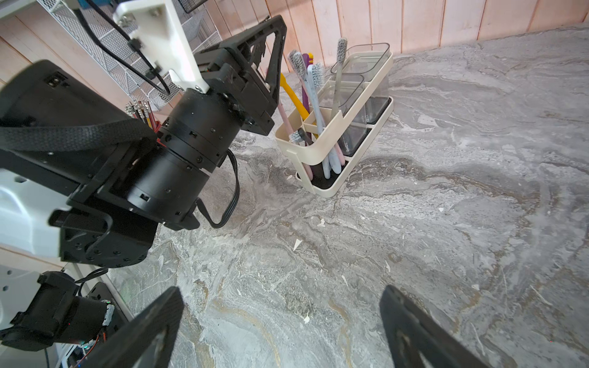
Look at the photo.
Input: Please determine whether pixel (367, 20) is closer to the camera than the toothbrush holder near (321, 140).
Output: no
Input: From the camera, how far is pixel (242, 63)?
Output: roughly 17.5 centimeters
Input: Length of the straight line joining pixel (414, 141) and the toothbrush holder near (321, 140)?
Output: roughly 18.1 centimeters
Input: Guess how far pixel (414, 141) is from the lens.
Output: roughly 34.3 centimeters
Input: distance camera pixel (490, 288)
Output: roughly 20.9 centimeters
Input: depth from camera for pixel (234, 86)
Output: roughly 17.1 centimeters
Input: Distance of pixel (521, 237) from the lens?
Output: roughly 22.2 centimeters
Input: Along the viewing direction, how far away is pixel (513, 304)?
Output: roughly 19.7 centimeters
